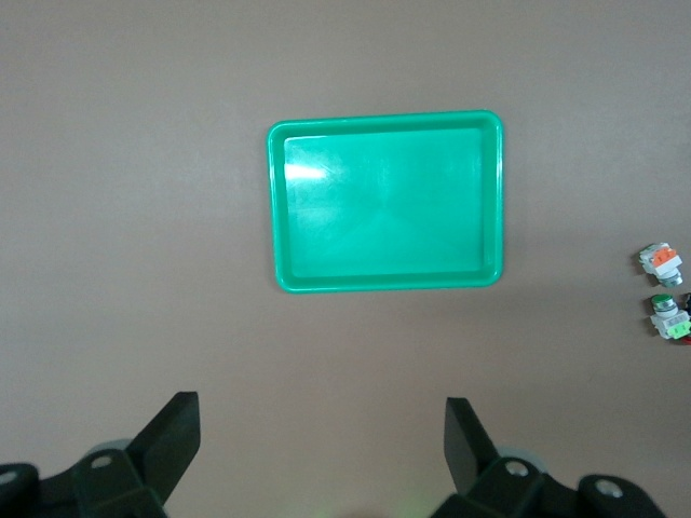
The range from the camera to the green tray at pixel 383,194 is 63 centimeters.
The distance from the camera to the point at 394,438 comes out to 69 centimeters.
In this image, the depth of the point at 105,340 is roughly 68 centimeters.
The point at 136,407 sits 69 centimeters from the camera.
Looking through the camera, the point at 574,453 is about 68 centimeters away.
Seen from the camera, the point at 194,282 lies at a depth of 66 centimeters.
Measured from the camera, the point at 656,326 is 64 centimeters away.
